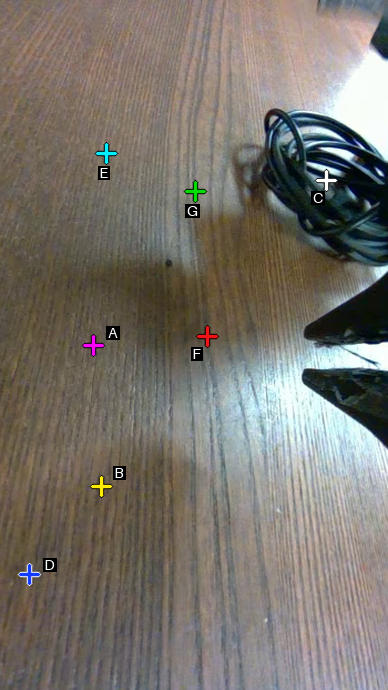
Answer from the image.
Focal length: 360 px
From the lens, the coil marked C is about 0.203 m away.
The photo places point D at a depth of 0.077 m.
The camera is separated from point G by 0.171 m.
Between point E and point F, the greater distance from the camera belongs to point E.
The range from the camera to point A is 0.110 m.
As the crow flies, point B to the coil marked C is 0.196 m.
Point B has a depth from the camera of 0.092 m.
